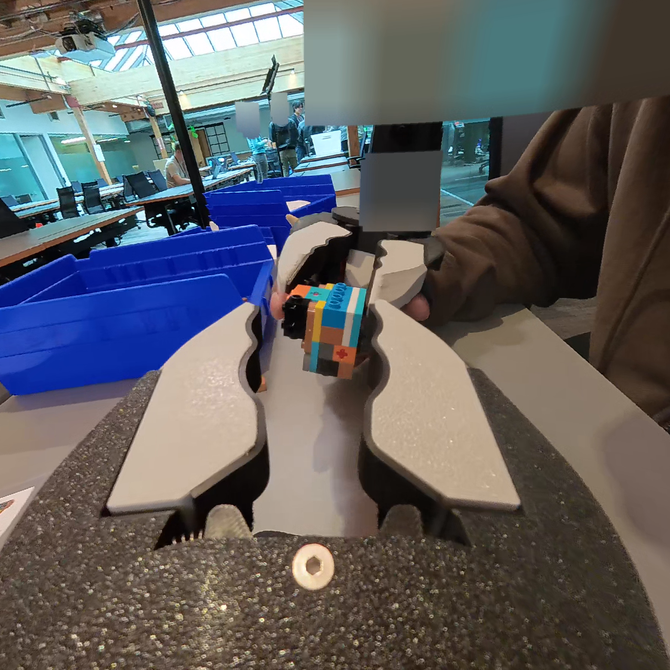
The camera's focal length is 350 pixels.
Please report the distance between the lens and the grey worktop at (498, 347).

0.334m

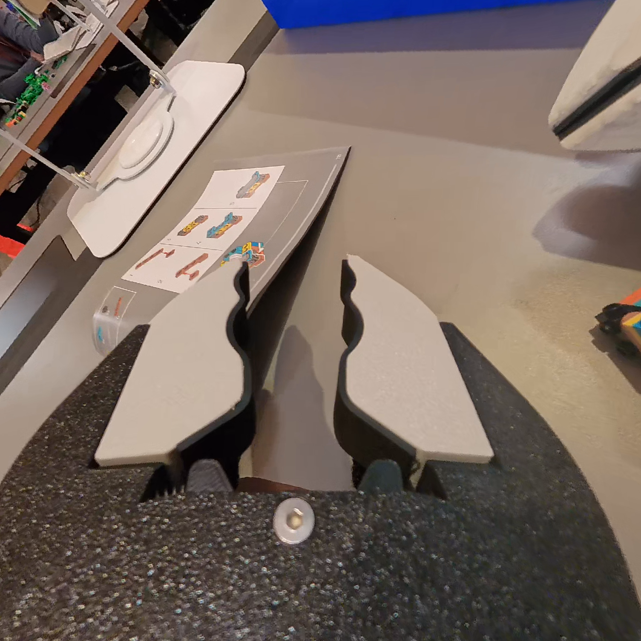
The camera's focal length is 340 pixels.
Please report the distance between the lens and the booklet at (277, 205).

0.207m

